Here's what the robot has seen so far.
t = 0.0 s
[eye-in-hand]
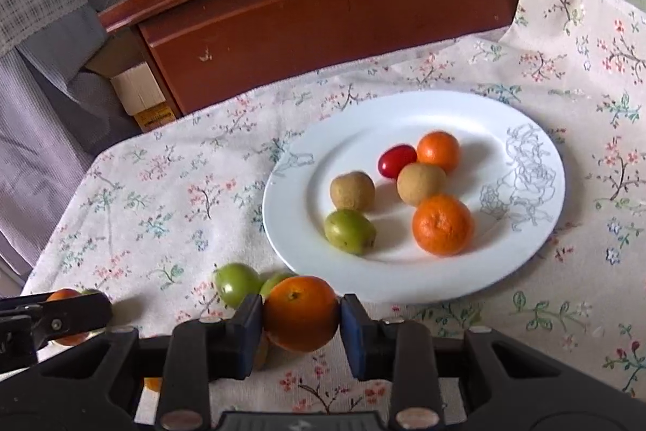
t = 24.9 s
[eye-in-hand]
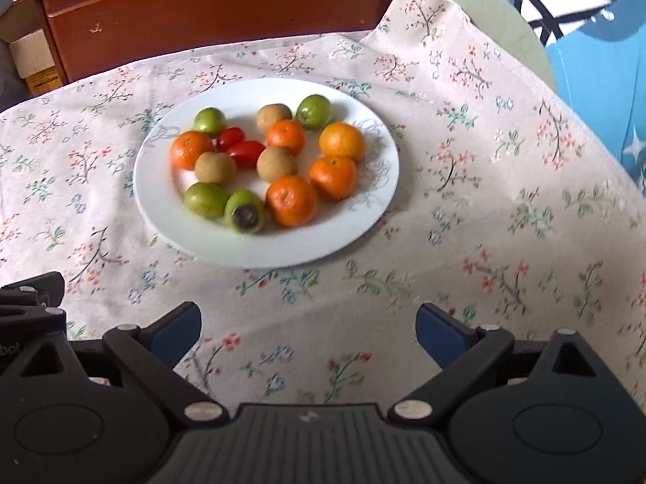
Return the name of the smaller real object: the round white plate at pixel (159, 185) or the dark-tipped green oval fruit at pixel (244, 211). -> The dark-tipped green oval fruit
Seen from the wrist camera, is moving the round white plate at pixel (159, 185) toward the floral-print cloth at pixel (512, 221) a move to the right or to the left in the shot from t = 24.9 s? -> Right
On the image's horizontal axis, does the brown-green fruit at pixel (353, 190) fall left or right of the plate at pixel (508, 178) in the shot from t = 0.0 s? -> Left
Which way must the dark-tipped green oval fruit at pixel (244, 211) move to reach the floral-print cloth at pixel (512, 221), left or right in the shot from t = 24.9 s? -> Right
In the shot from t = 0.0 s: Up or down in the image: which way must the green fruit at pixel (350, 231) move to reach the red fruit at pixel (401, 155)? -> Up
